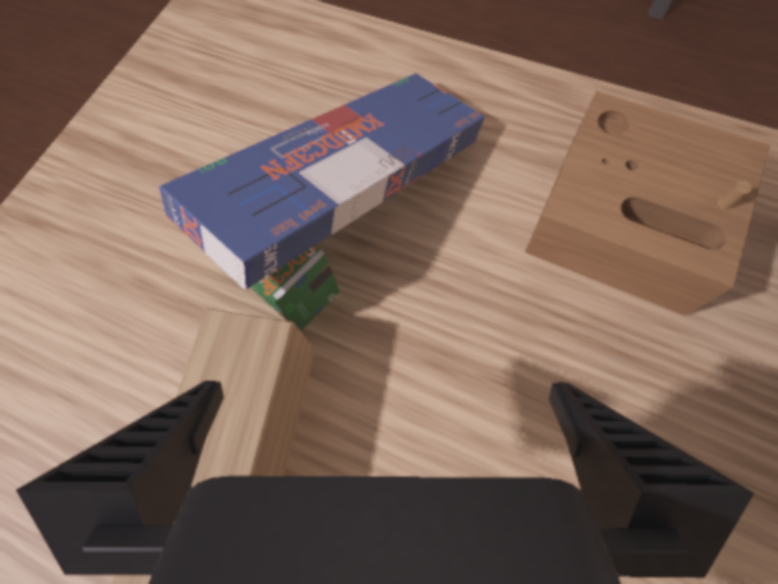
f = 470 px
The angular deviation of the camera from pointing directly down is 22 deg.
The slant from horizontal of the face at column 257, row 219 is 21 deg.
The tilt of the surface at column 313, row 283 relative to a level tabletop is 90 deg.
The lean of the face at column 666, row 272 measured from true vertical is 0 deg.
